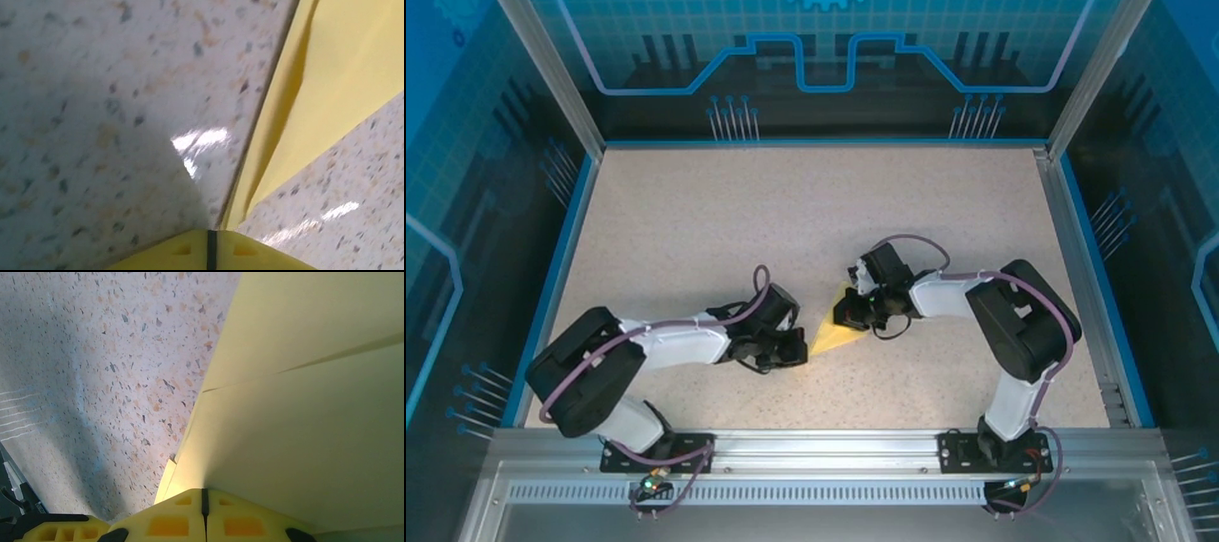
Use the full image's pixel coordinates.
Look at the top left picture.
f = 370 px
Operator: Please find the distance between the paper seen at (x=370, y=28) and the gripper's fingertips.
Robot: Close to 73 millimeters.
